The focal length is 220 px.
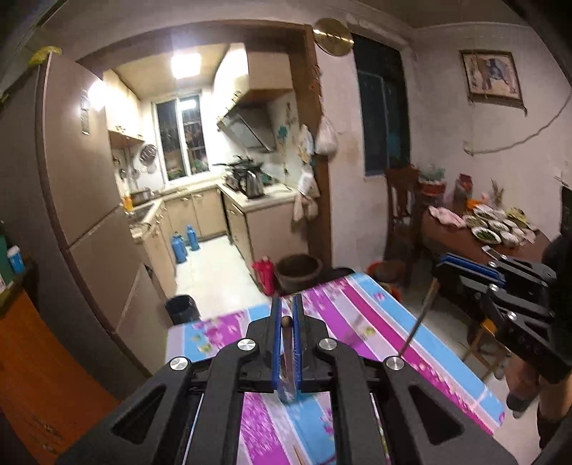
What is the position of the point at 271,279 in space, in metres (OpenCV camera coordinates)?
(-0.119, 0.314, 1.878)

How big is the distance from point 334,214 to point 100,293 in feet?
5.099

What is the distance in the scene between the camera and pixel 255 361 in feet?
0.251

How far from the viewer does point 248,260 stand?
2092 mm

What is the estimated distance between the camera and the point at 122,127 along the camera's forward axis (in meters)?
1.481

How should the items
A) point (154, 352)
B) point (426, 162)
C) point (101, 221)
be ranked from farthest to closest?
point (426, 162), point (154, 352), point (101, 221)

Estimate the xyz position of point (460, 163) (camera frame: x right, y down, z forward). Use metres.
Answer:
(1.696, -0.773, 1.527)

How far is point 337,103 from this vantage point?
1.313 meters

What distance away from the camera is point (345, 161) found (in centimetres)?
152.1

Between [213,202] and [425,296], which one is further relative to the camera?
[213,202]

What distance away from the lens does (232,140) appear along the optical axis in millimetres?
3022

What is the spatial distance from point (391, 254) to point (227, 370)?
224.5cm

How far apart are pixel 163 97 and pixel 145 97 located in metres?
0.301

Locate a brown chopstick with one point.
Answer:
(287,352)

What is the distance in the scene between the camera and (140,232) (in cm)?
143.7

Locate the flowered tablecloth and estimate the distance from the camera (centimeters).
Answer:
(375, 322), 61.9 centimeters

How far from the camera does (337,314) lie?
2.207 feet

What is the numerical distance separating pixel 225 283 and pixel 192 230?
1149 millimetres

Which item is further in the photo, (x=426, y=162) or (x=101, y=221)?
(x=426, y=162)
